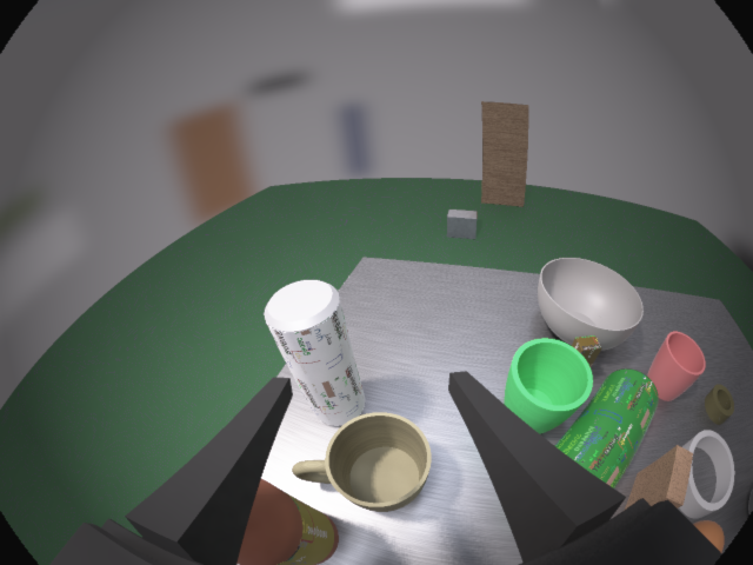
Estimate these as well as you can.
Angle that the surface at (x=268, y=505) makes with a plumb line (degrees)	25
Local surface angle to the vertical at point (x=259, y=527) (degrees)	25
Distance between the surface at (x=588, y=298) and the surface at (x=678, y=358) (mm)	161
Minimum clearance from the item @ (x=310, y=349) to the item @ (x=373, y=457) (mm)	26
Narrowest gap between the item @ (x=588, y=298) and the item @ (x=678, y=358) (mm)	43
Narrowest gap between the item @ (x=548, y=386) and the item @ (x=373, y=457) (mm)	76
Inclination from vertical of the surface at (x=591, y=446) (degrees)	69
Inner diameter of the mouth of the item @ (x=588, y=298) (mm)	138
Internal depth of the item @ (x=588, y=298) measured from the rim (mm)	63
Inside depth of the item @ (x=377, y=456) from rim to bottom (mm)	54
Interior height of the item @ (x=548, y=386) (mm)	59
